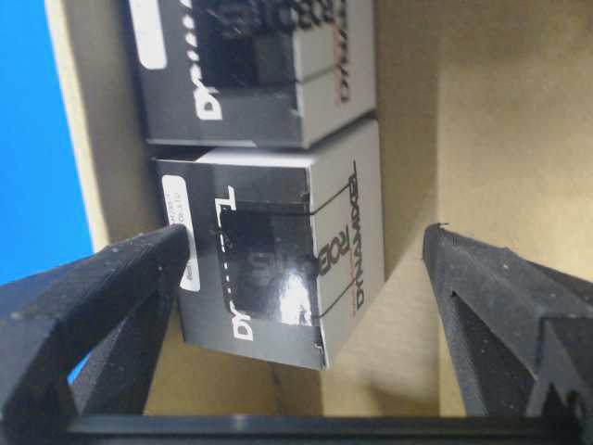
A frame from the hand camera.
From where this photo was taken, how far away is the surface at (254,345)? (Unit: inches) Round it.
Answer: About 7 inches
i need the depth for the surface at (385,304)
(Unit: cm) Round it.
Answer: About 21 centimeters
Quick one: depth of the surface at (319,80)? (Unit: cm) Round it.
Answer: About 15 centimeters
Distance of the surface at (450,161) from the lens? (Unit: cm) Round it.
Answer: About 18 centimeters
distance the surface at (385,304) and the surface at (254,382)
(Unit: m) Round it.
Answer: About 0.06 meters
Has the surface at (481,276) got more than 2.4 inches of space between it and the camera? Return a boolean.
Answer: True
